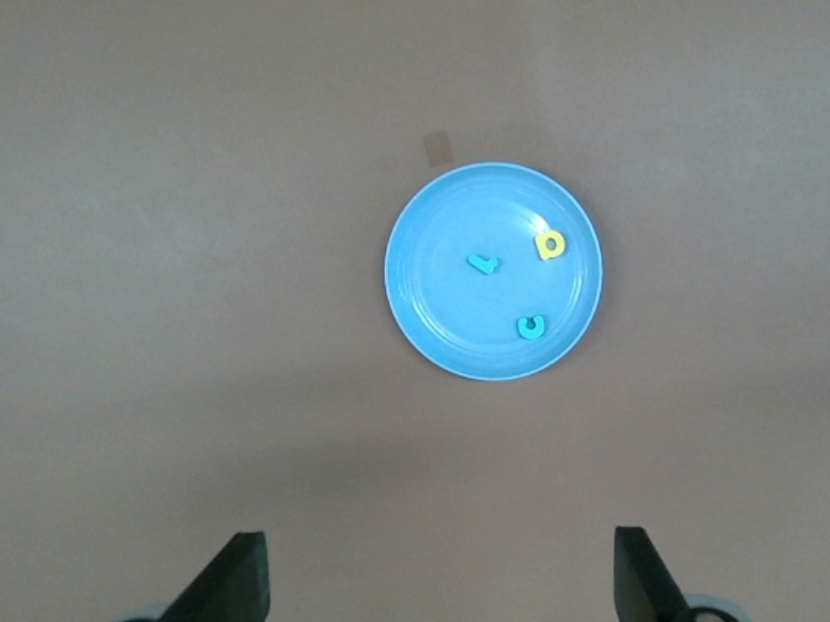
How far forward of the tool tip is the blue plate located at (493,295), along the tool axis?
A. 220 millimetres
B. 122 millimetres
C. 395 millimetres
D. 68 millimetres
C
Operator question: how far should I jog the arm left/right and up/down to center on the blue plate?
A. left 20 millimetres, then up 52 millimetres
B. left 20 millimetres, then down 52 millimetres
C. right 20 millimetres, then up 52 millimetres
D. right 20 millimetres, then down 52 millimetres
C
